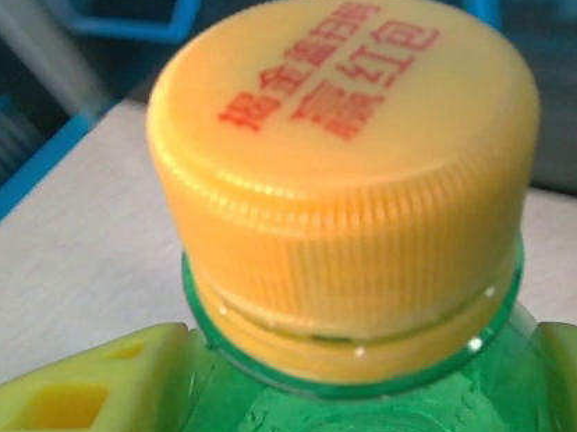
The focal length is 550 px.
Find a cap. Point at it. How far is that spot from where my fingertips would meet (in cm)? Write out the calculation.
Where the fingertips would meet: pixel (365, 357), depth ≈ 9.3 cm
Cap: pixel (342, 135), depth ≈ 5.8 cm
Forward = object depth - fingertip depth = 5.8 - 9.3 = -3.5 cm
Right of the fingertips ≈ -0.3 cm
Down from the fingertips ≈ -3.7 cm
Distance = √(forward² + right² + down²) = √((-3.5)² + (-0.3)² + (-3.7)²) = 5.1 cm
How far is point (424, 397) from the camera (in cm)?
7.1
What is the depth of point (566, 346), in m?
0.081
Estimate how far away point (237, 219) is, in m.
0.055
